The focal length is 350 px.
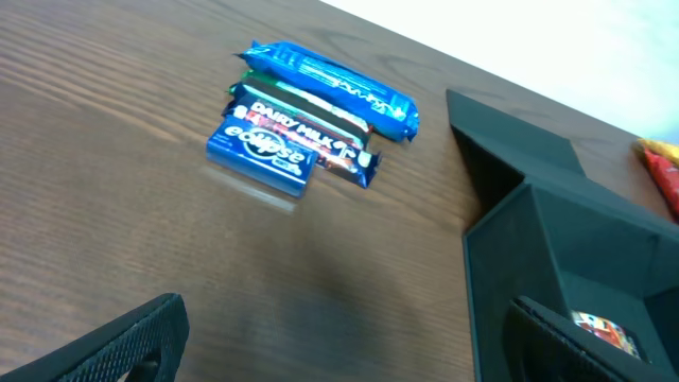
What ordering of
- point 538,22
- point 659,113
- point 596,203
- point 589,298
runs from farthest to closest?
point 659,113 → point 538,22 → point 589,298 → point 596,203

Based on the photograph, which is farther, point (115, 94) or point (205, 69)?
point (205, 69)

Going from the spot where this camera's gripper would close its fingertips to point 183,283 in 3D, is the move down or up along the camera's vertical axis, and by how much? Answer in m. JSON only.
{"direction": "down", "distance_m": 0.022}

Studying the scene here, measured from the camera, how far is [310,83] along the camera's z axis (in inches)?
12.62

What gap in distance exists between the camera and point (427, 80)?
1.530ft

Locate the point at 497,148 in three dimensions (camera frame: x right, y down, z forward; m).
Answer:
(0.182, -0.050, 0.403)

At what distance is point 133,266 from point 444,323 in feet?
0.68

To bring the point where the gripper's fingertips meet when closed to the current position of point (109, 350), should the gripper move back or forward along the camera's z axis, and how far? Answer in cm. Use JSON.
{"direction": "back", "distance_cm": 2.9}

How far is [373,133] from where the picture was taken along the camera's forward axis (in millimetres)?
355

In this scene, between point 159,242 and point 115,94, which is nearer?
point 159,242

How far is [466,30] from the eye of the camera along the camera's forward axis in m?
0.53

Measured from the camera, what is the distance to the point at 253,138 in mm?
264

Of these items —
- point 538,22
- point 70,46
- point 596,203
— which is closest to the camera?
point 596,203

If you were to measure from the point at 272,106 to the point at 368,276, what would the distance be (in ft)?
0.54

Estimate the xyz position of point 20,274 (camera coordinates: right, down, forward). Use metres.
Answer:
(-0.170, 0.044, 0.180)

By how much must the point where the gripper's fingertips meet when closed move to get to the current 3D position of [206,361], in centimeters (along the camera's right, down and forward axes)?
(-7.2, 5.8, 8.9)

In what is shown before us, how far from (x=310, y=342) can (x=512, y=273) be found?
14.2 centimetres

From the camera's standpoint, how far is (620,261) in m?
0.30

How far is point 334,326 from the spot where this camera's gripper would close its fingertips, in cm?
13.5

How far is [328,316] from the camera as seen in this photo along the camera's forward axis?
8.74 inches

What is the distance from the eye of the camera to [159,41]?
13.00 inches

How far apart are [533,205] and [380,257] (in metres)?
0.11

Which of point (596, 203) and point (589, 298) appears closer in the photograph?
point (596, 203)

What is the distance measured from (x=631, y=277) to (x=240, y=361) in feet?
1.12

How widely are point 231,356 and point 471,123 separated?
371mm

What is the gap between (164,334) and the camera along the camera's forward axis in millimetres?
85

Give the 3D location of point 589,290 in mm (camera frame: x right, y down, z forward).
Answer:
(229, 92, 315)
